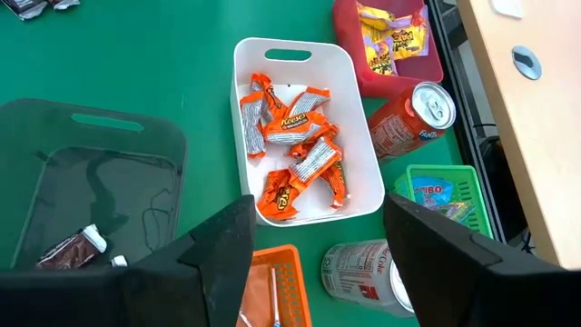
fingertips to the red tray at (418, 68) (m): 0.408
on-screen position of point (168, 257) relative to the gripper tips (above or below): below
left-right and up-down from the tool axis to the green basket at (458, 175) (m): right: 0.216, down: 0.099
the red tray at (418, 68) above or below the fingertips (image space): above
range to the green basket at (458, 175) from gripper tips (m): 0.355
